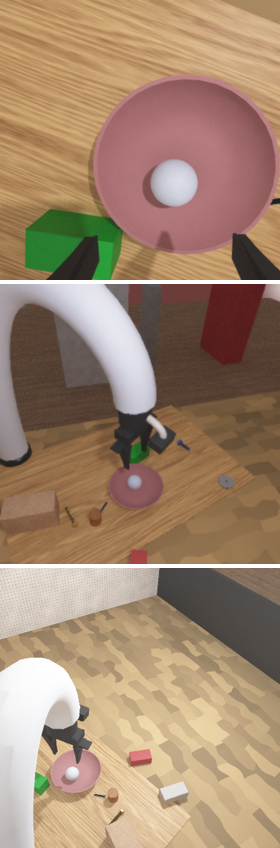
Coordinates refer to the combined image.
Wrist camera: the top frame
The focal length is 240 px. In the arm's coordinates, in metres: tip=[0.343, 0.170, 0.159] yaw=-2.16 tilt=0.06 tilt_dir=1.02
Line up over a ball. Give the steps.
Ball: pixel (174, 182)
Going straight down, the gripper lands at: (169, 193)
Gap right in the picture ≈ 0.004 m
Gap up in the picture ≈ 0.007 m
Picture right, in the arm's axes = (cos(yaw), sin(yaw)) = (cos(-2.16), sin(-2.16)) = (-0.556, -0.831)
Picture up, in the arm's axes = (-sin(yaw), cos(yaw)) = (0.831, -0.556)
Move = gap right × picture right + gap up × picture up = 0.004 × (-0.556, -0.831) + 0.007 × (0.831, -0.556) = (0.004, -0.007) m
Goal = tip + move = (0.343, 0.170) + (0.004, -0.007) = (0.347, 0.163) m
Distance to move = √(0.004² + (-0.007)²) = 0.008 m
Lined up to begin with (within 0.02 m)? 0.008 < 0.02, so yes
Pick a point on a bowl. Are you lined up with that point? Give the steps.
Bowl: pixel (199, 139)
Going straight down, the gripper lands at: (169, 193)
Gap right in the picture ≈ 0.024 m
Gap up in the picture ≈ 0.033 m
Picture right, in the arm's axes = (cos(yaw), sin(yaw)) = (cos(-2.16), sin(-2.16)) = (-0.556, -0.831)
Picture up, in the arm's axes = (-sin(yaw), cos(yaw)) = (0.831, -0.556)
Move = gap right × picture right + gap up × picture up = 0.024 × (-0.556, -0.831) + 0.033 × (0.831, -0.556) = (0.014, -0.038) m
Goal = tip + move = (0.343, 0.170) + (0.014, -0.038) = (0.357, 0.132) m
Distance to move = √(0.014² + (-0.038)²) = 0.040 m
Lined up (within 0.02 m)? 0.040 ≥ 0.02, so no
